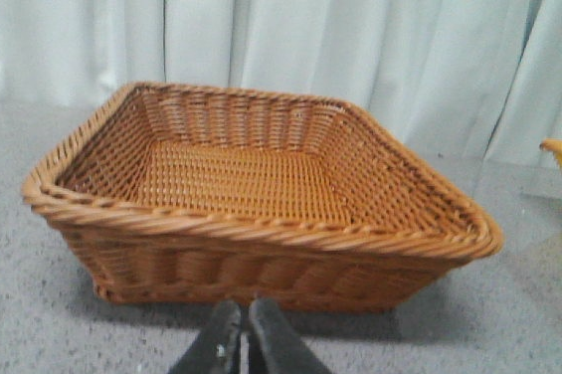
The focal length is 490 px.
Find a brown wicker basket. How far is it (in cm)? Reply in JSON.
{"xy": [189, 193], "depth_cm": 39.2}
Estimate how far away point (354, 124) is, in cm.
47.6
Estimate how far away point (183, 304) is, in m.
0.276
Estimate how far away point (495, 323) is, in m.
0.297
